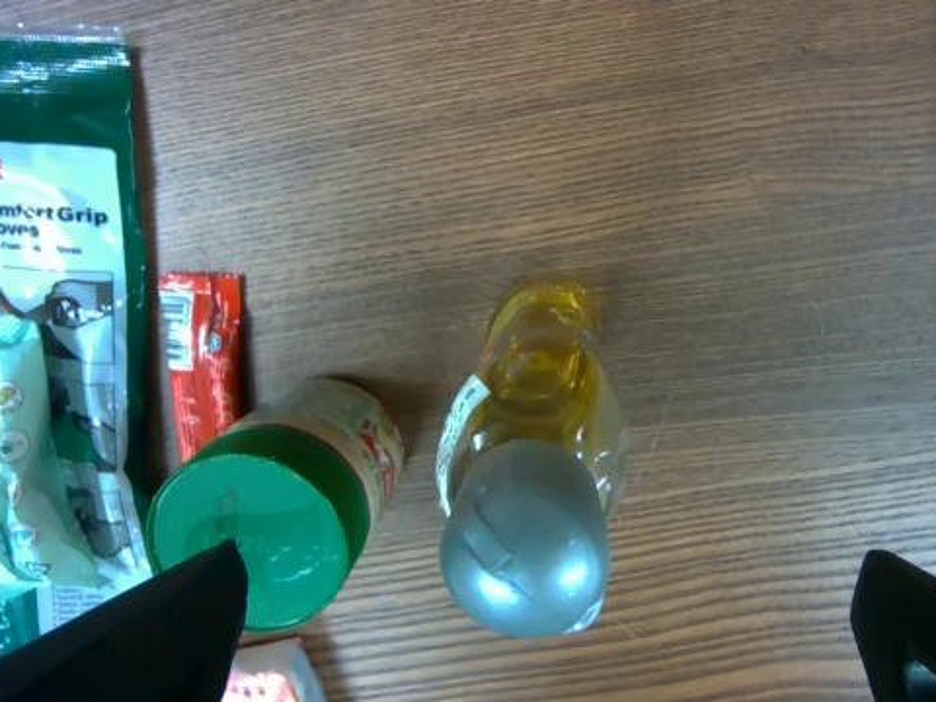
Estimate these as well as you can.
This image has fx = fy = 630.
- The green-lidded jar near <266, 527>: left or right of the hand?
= left
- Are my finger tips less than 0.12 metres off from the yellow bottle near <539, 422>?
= yes
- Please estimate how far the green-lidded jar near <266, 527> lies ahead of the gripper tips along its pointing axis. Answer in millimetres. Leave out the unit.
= 87
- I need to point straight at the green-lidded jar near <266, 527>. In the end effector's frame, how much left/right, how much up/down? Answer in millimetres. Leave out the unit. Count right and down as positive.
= (-91, 64)
